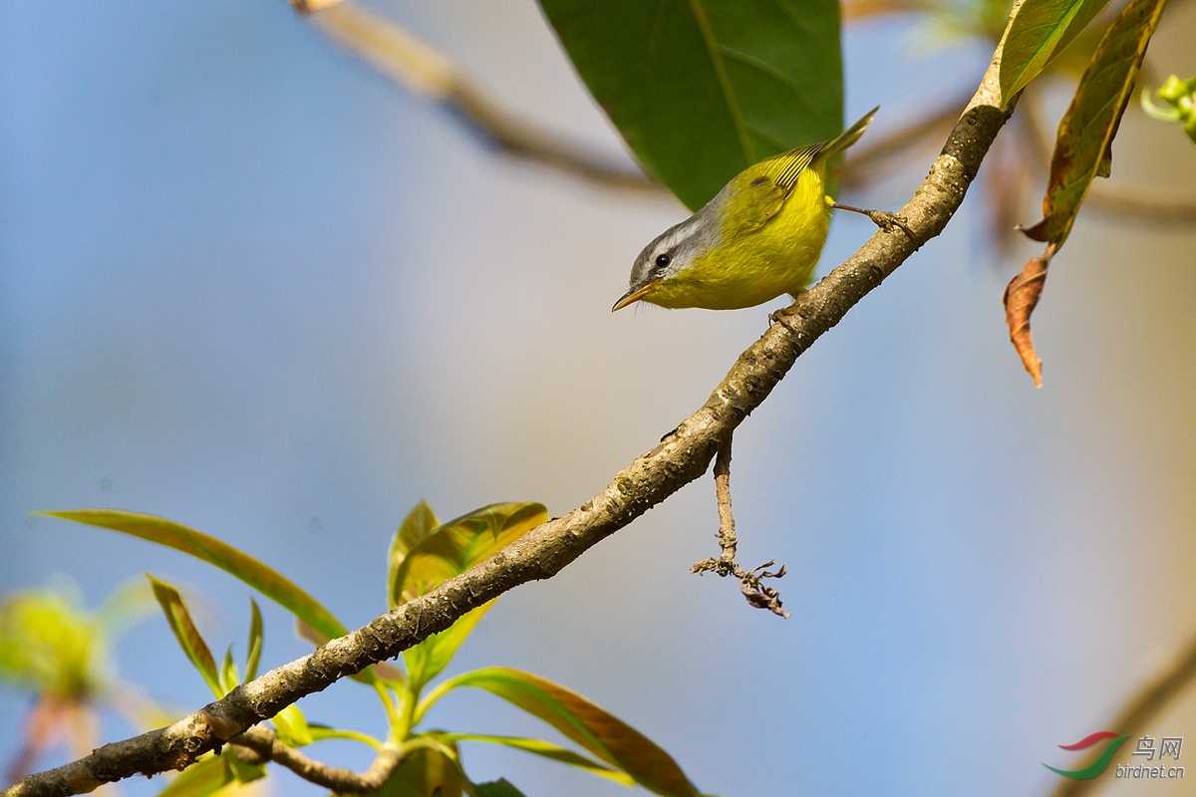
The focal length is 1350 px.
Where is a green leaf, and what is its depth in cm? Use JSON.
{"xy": [214, 557], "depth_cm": 37.9}
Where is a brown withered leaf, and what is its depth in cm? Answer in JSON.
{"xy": [1024, 307], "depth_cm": 36.4}
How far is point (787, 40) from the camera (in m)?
0.484
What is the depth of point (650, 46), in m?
0.483
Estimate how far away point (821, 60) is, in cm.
47.7
